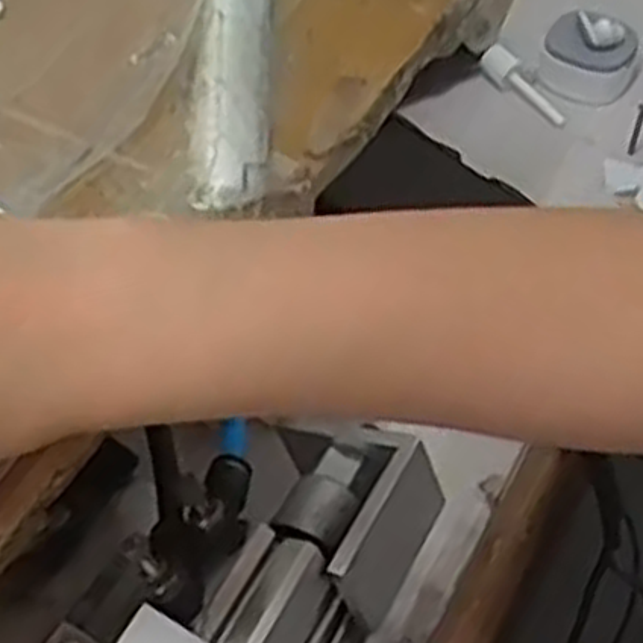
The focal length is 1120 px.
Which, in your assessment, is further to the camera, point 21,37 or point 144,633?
point 21,37

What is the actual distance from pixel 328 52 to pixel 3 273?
22.1cm

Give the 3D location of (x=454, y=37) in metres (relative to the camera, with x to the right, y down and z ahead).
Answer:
(0.056, -0.119, 0.471)

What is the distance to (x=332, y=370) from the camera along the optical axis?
0.896 ft

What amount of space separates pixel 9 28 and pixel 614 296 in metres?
0.282

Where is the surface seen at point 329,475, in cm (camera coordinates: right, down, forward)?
(0.3, 5.5, 39.6)

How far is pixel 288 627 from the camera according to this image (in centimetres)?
35.3

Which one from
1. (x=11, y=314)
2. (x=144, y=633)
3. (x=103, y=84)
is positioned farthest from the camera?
(x=103, y=84)

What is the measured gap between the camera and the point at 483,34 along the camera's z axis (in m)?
0.481

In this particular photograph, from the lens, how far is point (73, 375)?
261mm

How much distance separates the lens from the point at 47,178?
1.293 ft

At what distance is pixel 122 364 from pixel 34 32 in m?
0.234

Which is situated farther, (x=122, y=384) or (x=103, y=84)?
(x=103, y=84)

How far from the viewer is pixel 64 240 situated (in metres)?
0.269

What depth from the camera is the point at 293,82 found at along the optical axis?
0.425m

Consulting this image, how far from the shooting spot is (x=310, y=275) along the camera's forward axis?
270mm

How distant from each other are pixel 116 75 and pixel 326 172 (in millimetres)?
91

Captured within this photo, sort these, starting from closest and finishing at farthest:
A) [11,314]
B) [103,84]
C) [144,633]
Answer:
[11,314], [144,633], [103,84]

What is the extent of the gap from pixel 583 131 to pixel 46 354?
0.476 metres

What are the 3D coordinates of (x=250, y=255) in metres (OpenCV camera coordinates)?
(-0.017, -0.016, 0.273)

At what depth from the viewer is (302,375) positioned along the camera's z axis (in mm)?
273

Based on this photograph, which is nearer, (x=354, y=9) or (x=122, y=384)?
(x=122, y=384)

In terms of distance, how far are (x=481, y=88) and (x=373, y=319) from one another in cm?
43.9
